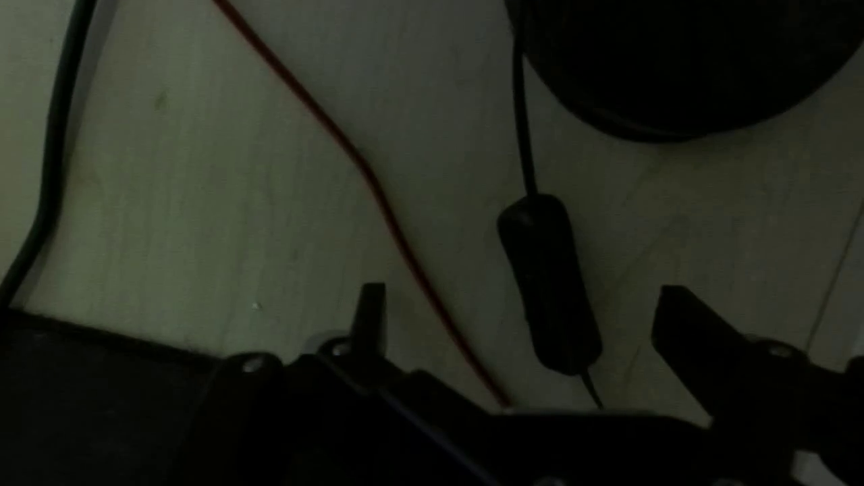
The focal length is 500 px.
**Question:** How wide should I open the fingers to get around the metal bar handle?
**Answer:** Not in frame

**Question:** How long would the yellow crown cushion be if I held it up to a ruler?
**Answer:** Not found

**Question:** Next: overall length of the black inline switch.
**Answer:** 6.1cm

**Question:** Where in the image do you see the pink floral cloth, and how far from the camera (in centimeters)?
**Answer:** Pink floral cloth not found

